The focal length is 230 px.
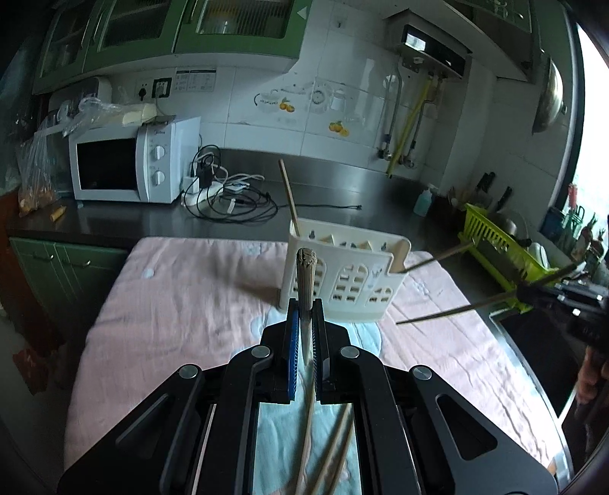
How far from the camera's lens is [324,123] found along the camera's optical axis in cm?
91.0

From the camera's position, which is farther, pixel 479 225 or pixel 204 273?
pixel 479 225

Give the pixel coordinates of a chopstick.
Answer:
(306,278)

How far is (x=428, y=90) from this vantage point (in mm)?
805

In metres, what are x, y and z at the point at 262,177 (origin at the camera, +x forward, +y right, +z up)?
(0.912, -0.181, 0.279)

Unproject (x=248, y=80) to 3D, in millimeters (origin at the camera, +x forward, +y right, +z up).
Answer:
(745, -232, 657)

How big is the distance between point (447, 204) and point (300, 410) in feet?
3.472

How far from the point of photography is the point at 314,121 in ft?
2.943

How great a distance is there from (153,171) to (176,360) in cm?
53.7

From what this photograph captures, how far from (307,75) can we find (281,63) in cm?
24.1

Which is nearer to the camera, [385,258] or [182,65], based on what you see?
[385,258]

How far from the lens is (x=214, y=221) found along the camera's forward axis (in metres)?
0.605

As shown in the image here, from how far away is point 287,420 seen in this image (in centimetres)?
22.3

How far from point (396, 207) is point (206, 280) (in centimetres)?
91.0

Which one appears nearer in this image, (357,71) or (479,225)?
(479,225)

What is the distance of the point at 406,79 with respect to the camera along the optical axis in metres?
0.816

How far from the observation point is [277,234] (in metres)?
0.613

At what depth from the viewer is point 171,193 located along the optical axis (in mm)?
597

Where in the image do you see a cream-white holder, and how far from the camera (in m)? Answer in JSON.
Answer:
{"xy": [343, 282], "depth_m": 0.337}

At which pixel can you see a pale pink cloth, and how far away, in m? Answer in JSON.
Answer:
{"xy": [183, 305], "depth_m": 0.332}
